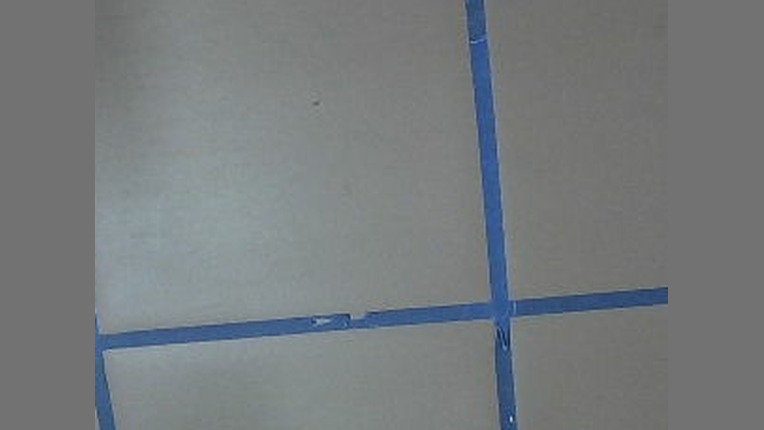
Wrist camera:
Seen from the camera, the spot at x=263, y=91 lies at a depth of 49.3 cm.
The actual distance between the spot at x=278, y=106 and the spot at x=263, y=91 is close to 1.2 cm.
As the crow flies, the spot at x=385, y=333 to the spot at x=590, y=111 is 17.5 cm.
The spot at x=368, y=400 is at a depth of 52.9 cm.
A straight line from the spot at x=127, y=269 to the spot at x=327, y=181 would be 13.1 cm long.
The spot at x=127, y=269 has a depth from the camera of 52.4 cm.
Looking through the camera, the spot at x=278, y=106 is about 49.4 cm away.
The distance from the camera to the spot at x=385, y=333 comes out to 51.8 cm.
